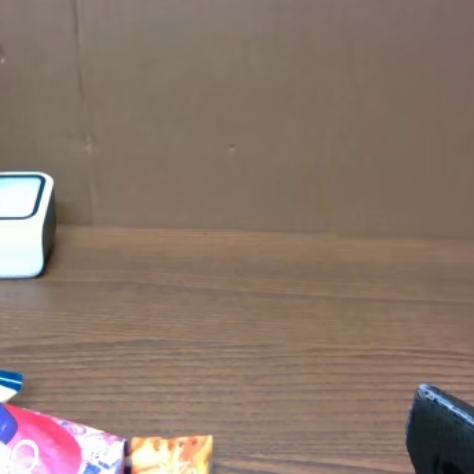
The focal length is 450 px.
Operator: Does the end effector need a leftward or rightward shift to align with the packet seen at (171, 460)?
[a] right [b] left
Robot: [b]
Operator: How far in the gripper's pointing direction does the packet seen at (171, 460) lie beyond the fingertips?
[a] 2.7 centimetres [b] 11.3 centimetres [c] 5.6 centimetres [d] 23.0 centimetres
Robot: [b]
